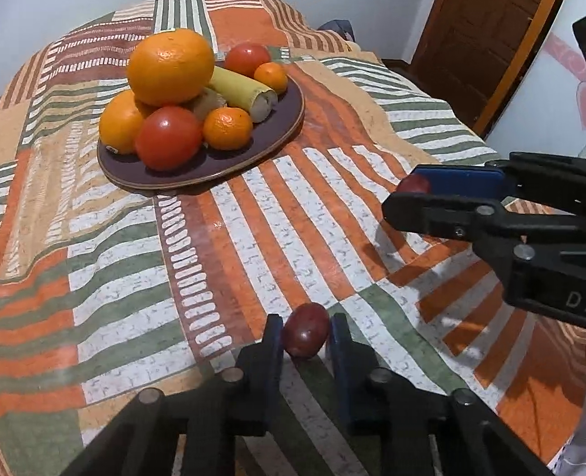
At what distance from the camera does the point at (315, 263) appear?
The point at (315, 263) appears at a camera distance of 6.0 in.

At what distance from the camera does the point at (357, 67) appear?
The point at (357, 67) appears at a camera distance of 12.3 in.

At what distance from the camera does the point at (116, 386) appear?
The point at (116, 386) appears at a camera distance of 4.1 in.

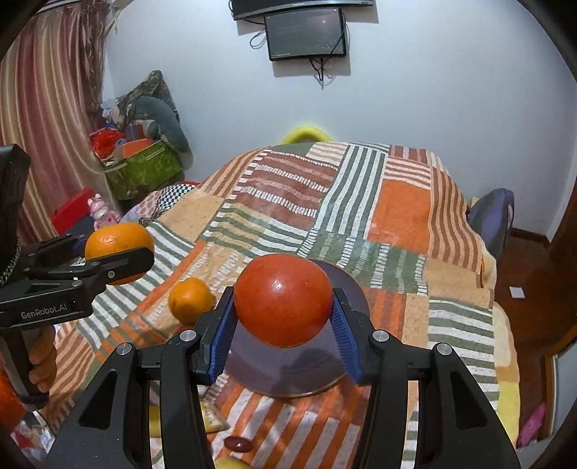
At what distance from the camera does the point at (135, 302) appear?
The point at (135, 302) appears at a camera distance of 12.3 in.

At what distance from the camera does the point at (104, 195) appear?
The point at (104, 195) appears at a camera distance of 49.2 in.

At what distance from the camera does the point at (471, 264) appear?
The point at (471, 264) appears at a camera distance of 11.7 in.

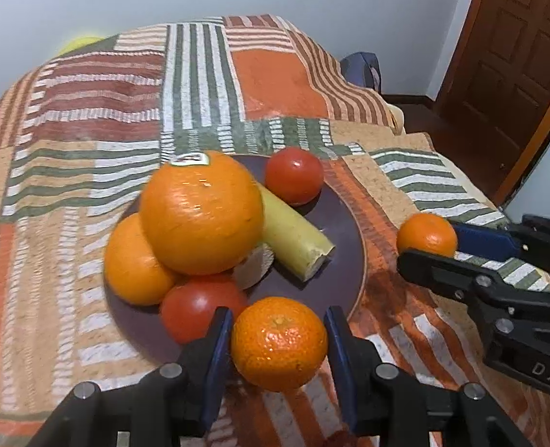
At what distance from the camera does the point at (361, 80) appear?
The point at (361, 80) appears at a camera distance of 48.4 in.

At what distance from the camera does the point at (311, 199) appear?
The point at (311, 199) appears at a camera distance of 9.2 in.

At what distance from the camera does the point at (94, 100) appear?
The point at (94, 100) appears at a camera distance of 11.9 in.

